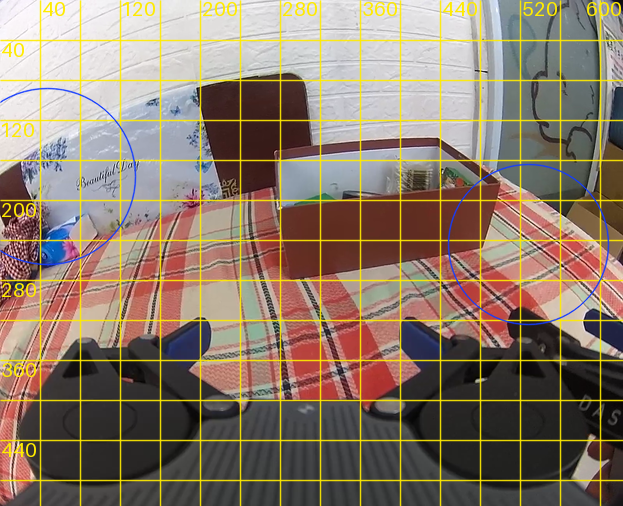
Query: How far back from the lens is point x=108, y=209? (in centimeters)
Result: 53.3
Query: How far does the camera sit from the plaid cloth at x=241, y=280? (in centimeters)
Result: 36.8
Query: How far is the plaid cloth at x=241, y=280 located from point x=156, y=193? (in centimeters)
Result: 33.3
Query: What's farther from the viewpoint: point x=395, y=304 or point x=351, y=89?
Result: point x=351, y=89
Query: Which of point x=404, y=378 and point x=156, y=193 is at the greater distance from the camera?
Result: point x=156, y=193
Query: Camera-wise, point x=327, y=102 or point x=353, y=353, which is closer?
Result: point x=353, y=353
